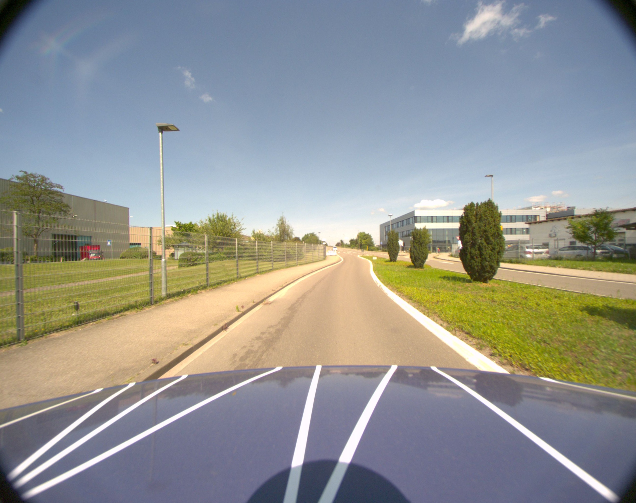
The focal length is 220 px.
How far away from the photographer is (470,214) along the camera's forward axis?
865 centimetres

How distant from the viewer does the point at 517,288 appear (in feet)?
26.3

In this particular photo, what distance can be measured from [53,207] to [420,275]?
160ft

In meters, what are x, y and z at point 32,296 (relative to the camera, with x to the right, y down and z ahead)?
(-9.88, 1.45, 7.69)

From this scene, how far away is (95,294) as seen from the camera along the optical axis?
683 centimetres

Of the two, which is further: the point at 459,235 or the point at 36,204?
the point at 36,204

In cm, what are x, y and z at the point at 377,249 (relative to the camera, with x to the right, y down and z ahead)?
(2037, -160, 7884)

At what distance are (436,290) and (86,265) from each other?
2706 cm

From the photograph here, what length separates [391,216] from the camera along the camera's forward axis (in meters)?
58.9

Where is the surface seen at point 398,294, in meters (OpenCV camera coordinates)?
(2.81, 1.42, 7.94)

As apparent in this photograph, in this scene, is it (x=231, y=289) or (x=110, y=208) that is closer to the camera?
(x=231, y=289)

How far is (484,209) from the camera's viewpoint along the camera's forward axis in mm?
8469

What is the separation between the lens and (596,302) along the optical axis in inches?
244

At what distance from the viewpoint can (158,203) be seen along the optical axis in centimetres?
644

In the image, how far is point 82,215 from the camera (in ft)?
139

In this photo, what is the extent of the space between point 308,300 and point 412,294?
11.7 ft

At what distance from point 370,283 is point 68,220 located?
5586 cm

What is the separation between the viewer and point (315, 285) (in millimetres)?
11091

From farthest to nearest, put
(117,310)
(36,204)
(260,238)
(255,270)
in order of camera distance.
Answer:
(36,204) > (260,238) > (255,270) > (117,310)

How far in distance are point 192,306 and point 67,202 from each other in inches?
2126

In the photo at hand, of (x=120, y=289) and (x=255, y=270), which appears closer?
(x=120, y=289)

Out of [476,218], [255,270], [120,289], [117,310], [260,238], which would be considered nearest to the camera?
[117,310]

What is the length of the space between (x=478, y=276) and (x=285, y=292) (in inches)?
296
